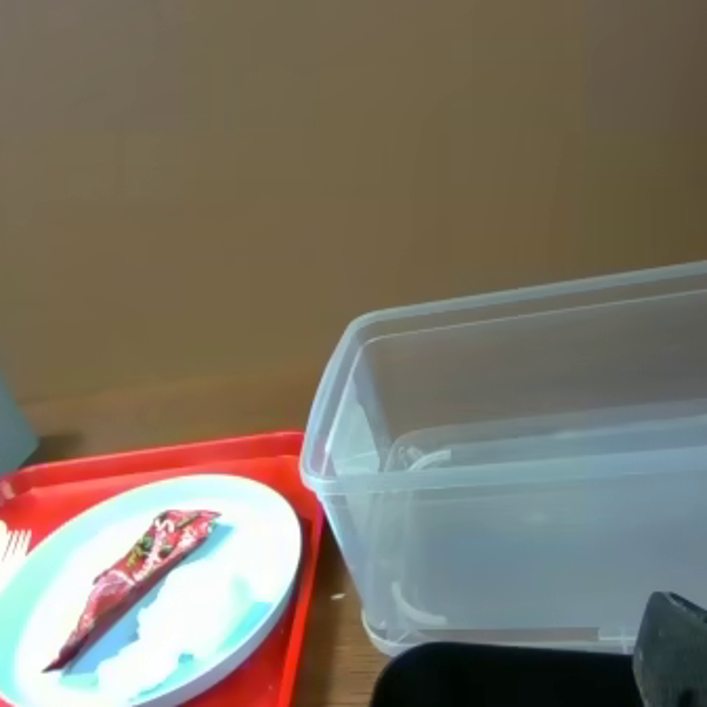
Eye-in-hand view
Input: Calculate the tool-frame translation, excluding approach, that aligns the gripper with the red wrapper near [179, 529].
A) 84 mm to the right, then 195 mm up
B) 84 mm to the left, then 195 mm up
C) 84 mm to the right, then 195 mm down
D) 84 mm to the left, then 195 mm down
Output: D) 84 mm to the left, then 195 mm down
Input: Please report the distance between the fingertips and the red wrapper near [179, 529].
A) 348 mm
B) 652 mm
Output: A) 348 mm
